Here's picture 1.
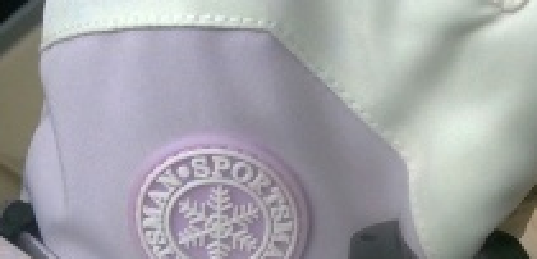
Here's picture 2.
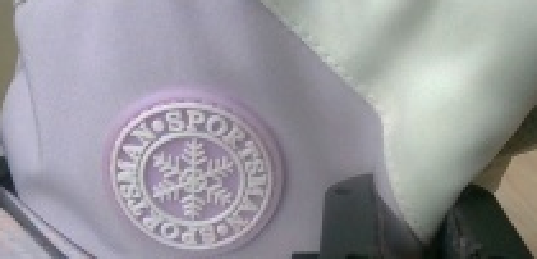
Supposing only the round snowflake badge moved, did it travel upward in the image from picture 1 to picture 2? yes
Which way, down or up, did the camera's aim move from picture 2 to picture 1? up
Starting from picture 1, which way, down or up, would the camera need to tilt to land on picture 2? down
